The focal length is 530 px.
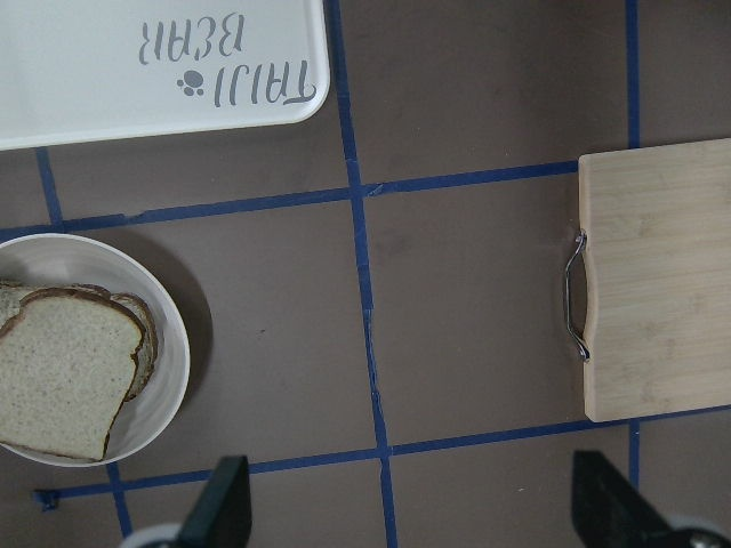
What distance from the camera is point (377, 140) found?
0.434 m

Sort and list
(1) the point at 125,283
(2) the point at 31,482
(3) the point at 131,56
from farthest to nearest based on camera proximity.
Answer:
(2) the point at 31,482 → (1) the point at 125,283 → (3) the point at 131,56

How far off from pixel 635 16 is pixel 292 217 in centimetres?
32.1

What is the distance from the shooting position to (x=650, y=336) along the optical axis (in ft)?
1.524

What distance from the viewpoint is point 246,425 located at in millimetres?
477

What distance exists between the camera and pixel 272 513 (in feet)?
1.627

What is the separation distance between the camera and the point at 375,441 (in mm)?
487

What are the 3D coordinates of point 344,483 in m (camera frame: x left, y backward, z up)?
(0.022, -0.494, -0.195)

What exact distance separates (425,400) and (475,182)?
0.198 metres

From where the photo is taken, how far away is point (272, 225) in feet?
1.453

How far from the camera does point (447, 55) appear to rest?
0.423 meters

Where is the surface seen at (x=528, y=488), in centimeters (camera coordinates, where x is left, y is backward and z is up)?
(-15.2, -50.5, -20.4)

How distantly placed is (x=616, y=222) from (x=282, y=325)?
0.968ft

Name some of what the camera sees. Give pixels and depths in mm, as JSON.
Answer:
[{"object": "bread", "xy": [57, 384], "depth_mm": 414}]

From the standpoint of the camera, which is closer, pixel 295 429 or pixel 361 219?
pixel 361 219

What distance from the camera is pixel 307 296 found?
1.497 feet

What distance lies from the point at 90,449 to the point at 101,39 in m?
0.326

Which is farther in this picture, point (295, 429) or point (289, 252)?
point (295, 429)
